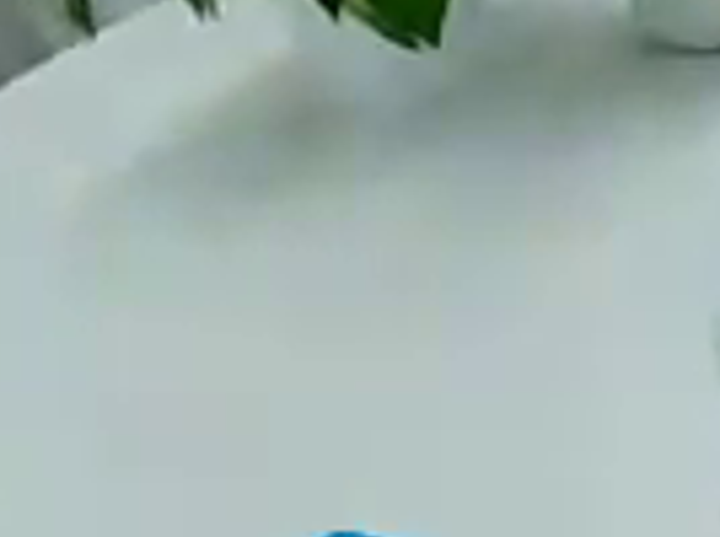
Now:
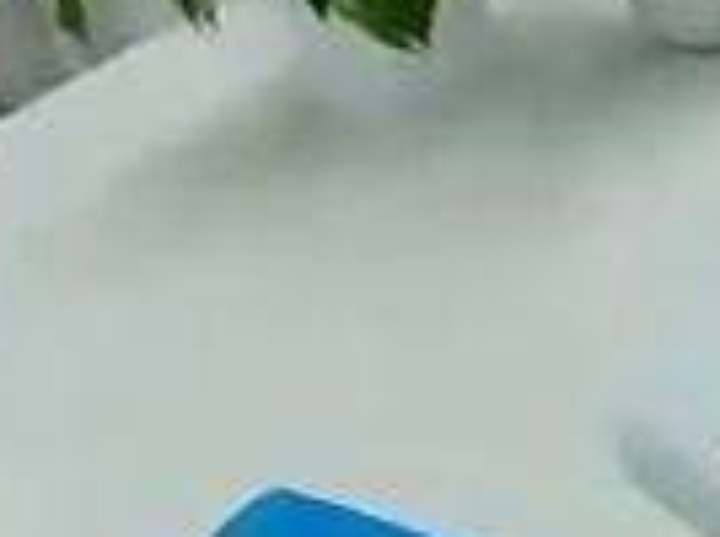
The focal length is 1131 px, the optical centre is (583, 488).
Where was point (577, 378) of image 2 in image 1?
[603, 406]
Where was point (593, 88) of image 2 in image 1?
[598, 90]
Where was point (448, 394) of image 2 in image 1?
[478, 419]
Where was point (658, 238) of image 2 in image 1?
[672, 259]
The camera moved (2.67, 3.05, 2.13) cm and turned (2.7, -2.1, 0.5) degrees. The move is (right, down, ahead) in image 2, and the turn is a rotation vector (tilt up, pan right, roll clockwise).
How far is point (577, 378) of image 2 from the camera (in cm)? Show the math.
Same point in image 1: (603, 406)
Lens distortion: small
Corrected for the turn = (603, 406) rotated by (-2.7, 2.1, -0.5) degrees = (644, 459)
Shift in y = 459 - 378 = 81 px
Pixels from centre = 459 - 488 = -29 px
Depth = (focal length * move down - pixels from centre * move ahead) / shift = (1131 * 3.05 - (-29) * 2.13) / 81 = (3449.55 - (-61.77)) / 81 = 3511.32 / 81 = 43.3 cm
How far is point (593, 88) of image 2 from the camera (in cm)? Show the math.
Same point in image 1: (598, 90)
Lens distortion: too large to triangulate
Estimated depth: about 68.7 cm
